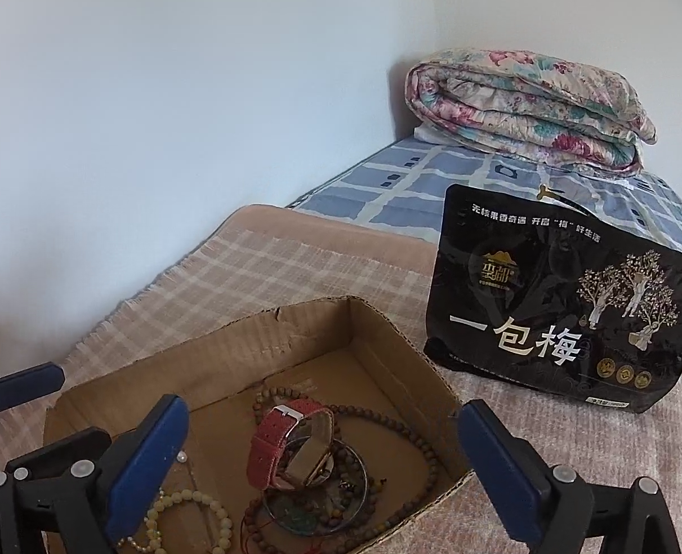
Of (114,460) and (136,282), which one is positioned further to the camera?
(136,282)

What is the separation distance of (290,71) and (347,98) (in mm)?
218

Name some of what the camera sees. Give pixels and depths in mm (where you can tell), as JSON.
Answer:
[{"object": "black snack bag", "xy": [565, 313], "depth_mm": 218}, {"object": "dark bangle", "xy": [316, 500]}, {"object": "cardboard tray", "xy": [181, 351], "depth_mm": 229}, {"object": "brown bead strands", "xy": [408, 433]}]

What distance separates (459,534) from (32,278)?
1.488 ft

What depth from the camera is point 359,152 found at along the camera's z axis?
33.30 inches

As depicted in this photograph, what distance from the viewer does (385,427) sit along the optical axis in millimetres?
234

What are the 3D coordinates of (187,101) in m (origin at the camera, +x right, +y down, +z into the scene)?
(-0.201, -0.240, 0.390)

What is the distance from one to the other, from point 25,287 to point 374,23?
37.26 inches

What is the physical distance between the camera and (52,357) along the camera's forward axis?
297mm

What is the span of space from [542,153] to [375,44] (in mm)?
544

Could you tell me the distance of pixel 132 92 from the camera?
1.032 feet

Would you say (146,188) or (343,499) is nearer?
(343,499)

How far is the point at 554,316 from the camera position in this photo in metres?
0.222

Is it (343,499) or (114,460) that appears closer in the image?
(114,460)

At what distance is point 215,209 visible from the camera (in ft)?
1.620

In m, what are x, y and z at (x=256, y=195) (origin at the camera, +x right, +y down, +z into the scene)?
(-0.142, -0.139, 0.566)

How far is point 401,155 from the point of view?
0.877 meters

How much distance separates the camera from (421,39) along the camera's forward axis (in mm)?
1034
